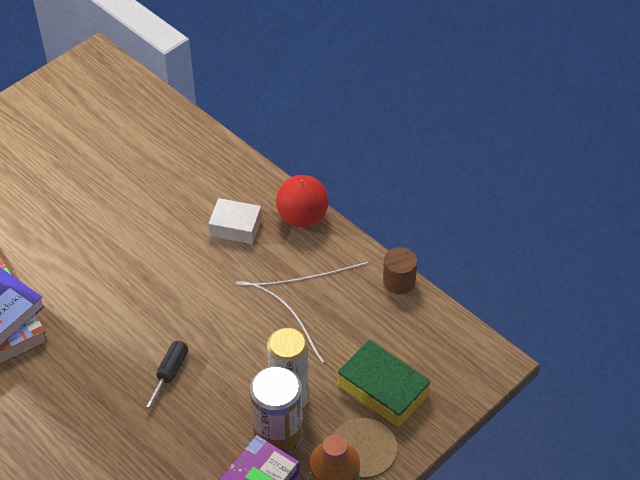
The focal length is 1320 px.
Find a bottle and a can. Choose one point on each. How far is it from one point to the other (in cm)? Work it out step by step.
Bottle: pixel (334, 460), depth ~ 161.2 cm
Can: pixel (277, 407), depth ~ 166.3 cm
Gap across the image ~ 9.2 cm
Depth gap = 166.3 - 161.2 = 5.1 cm
Straight-line distance = sqrt(gap across the image**2 + depth gap**2) = sqrt(9.2**2 + 5.1**2) = 10.5 cm
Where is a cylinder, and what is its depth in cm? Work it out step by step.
Position in the image: (399, 270)
Edge pixels: (400, 247), (400, 293)
Size in the image = 293 - 247 = 46 px
Physical size ~ 6.7 cm
Depth = focal length * physical size / size in the image = 1320 * 6.7 / 46 = 192.3 cm
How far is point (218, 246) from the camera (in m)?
1.983
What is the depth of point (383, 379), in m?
1.789
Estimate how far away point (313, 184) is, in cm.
196.6
